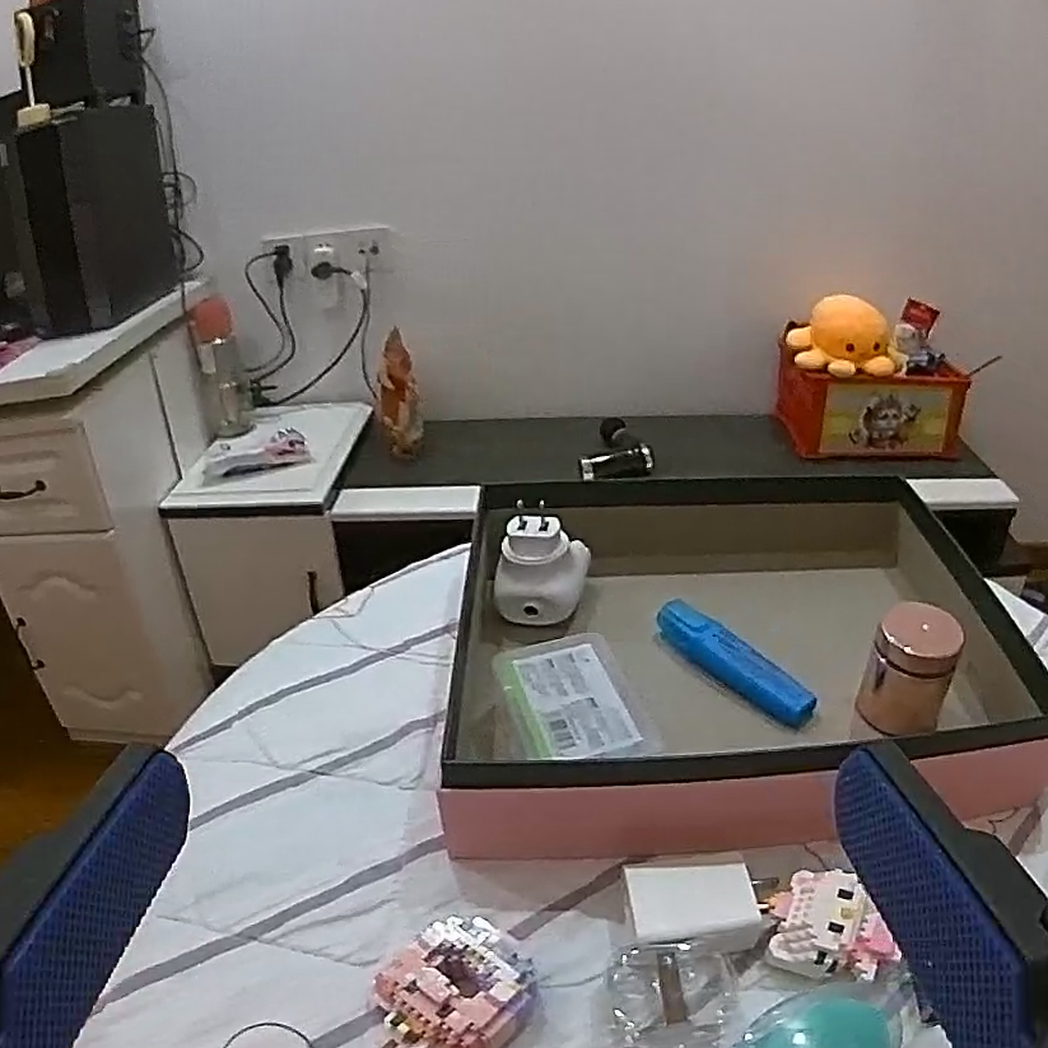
Operator: The white plug-in gadget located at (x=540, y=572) is fixed in place. Closer to the camera or farther from it: which way does the pink brick model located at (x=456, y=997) have to go to reach it?
Robot: Farther.
Operator: Is the 3 inches opening of the gripper wide enough for the white plug-in gadget? Reply YES or NO.
Robot: YES.
Operator: To land on the white plug-in gadget, should the pink brick model move up or down on screen?
Robot: Up.
